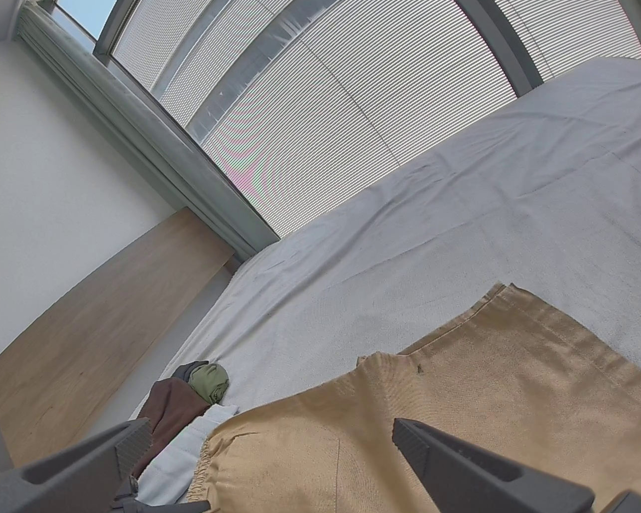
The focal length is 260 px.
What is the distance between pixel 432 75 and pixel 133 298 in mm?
1508

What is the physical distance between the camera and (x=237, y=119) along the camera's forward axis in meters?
1.162

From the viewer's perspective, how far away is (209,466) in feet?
0.793

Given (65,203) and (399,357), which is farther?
(65,203)

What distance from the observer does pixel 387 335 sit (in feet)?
1.086

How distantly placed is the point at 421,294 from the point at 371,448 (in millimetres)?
217

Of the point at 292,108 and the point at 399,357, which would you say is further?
the point at 292,108

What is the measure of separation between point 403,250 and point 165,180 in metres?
1.297

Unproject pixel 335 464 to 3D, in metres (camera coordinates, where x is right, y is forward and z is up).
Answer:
(0.022, 0.195, -0.189)

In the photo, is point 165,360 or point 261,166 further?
point 261,166

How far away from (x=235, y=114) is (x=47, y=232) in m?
1.014

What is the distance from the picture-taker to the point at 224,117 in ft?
3.839

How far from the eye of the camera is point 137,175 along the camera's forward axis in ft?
3.996

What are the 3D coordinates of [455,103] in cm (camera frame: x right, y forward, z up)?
(56.7, 95.5, 62.6)

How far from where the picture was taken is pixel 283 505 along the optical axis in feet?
0.542

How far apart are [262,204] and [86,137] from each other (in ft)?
3.650

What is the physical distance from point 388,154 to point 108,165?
142.5 centimetres

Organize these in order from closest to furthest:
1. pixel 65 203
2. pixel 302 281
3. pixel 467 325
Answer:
pixel 467 325 < pixel 302 281 < pixel 65 203

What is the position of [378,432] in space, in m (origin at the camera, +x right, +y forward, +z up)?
(0.058, 0.201, -0.154)

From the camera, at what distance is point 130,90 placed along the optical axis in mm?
1023

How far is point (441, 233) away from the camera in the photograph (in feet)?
1.457

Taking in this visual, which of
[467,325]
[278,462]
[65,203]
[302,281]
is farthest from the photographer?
[65,203]

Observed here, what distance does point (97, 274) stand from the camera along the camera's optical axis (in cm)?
78.8
